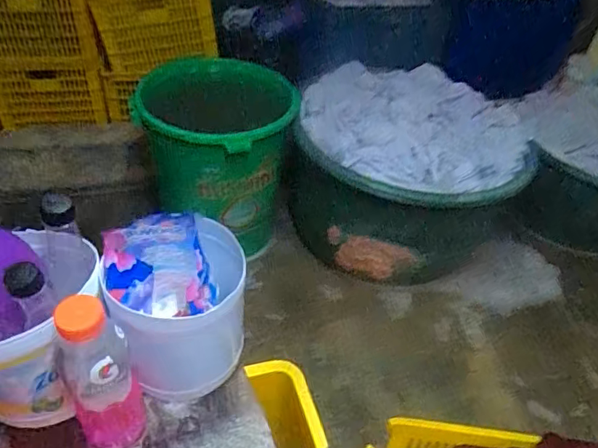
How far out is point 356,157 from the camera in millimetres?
1380

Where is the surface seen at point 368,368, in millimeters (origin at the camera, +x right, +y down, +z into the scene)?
(200, 412, 1393)

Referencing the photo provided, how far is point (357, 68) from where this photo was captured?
5.325 ft

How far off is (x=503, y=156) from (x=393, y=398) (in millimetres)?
763

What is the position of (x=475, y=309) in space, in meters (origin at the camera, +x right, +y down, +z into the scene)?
(0.570, 0.279, 1.581)

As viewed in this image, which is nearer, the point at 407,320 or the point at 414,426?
the point at 414,426

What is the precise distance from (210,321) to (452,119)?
4.298ft

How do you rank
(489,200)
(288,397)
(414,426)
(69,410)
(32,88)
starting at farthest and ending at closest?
(32,88) > (489,200) > (414,426) > (288,397) > (69,410)

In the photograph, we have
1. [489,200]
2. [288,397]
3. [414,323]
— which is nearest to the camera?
[288,397]

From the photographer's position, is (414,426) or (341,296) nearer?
(414,426)

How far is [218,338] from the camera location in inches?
20.56

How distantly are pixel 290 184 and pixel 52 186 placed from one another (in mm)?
1015

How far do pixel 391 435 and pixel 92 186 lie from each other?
4.649 ft

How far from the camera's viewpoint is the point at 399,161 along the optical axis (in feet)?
4.45

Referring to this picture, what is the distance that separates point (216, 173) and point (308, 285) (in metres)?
0.46

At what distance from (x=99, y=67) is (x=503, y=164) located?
1413 mm

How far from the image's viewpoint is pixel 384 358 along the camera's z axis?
57.18 inches

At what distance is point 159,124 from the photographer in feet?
4.42

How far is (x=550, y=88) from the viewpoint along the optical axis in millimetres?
2084

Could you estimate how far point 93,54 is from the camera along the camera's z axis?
1696 millimetres

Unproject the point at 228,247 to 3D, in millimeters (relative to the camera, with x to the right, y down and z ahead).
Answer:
(-89, 30, 615)

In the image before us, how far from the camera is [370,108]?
157.9cm

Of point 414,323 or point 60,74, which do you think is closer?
point 414,323
